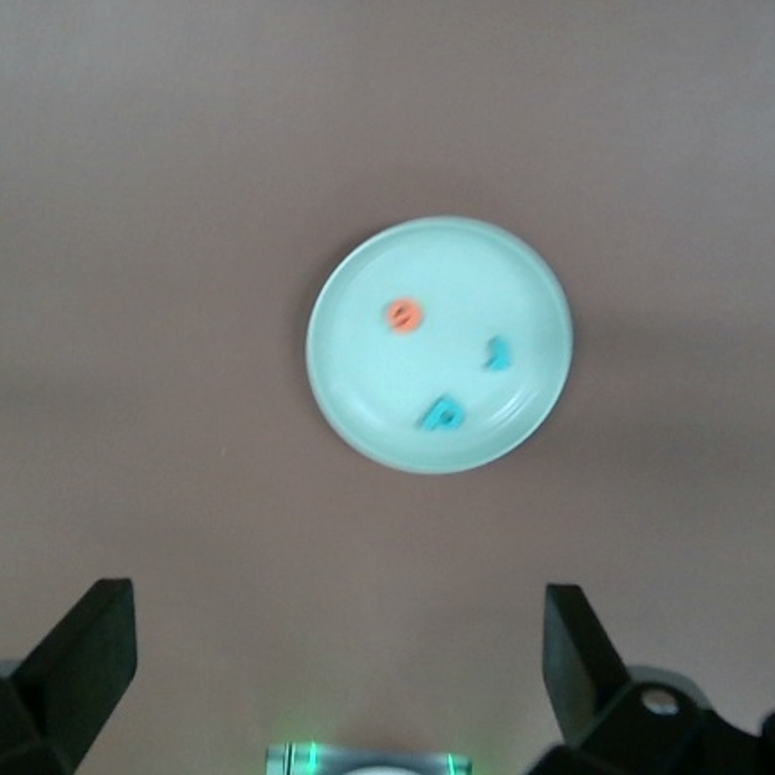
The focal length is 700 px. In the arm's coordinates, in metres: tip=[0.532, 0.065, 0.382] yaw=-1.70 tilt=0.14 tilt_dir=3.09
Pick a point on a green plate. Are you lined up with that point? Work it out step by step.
Green plate: at (442, 325)
Going straight down, the gripper lands at: (367, 297)
Offset right in the image ≈ 0.057 m
Offset up in the image ≈ -0.023 m
Image right, in the arm's axes = (cos(yaw), sin(yaw)) = (cos(-1.70), sin(-1.70)) = (-0.129, -0.992)
Image up, in the arm's axes = (-sin(yaw), cos(yaw)) = (0.992, -0.129)
Move = offset right * image right + offset up * image up = 0.057 * (-0.129, -0.992) + (-0.023) * (0.992, -0.129) = (-0.030, -0.054) m
Target = tip + move = (0.532, 0.065) + (-0.030, -0.054) = (0.502, 0.011) m
Distance to move = sqrt((-0.030)^2 + (-0.054)^2) = 0.062 m
Lined up (within 0.02 m)? 0.062 >= 0.02, so no
